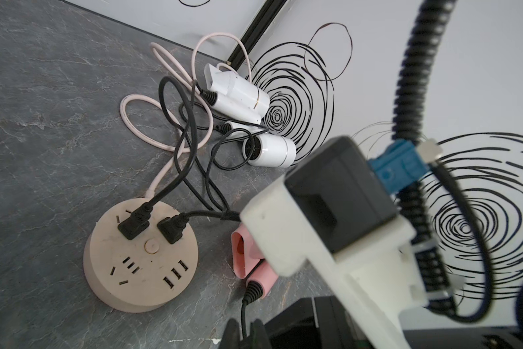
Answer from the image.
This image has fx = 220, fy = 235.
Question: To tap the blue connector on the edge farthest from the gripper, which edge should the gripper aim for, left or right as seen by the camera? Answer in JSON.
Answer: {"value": "right"}

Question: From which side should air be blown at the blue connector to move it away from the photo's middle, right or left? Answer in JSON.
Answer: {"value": "left"}

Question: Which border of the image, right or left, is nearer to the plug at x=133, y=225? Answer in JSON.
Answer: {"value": "left"}

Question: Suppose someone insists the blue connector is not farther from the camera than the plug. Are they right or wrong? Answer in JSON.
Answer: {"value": "right"}

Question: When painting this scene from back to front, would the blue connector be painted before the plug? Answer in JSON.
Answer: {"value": "no"}

